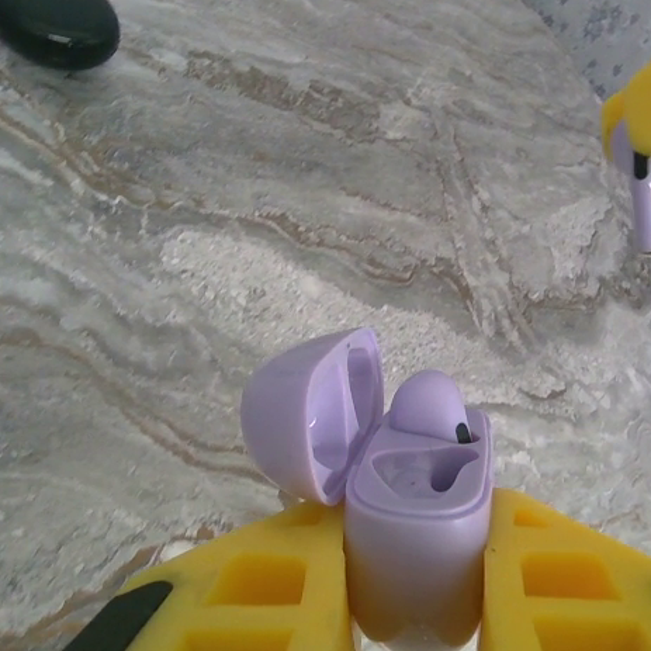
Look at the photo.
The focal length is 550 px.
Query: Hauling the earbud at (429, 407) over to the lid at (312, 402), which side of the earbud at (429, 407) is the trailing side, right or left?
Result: right
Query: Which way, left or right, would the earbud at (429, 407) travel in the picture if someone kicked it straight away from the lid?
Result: right
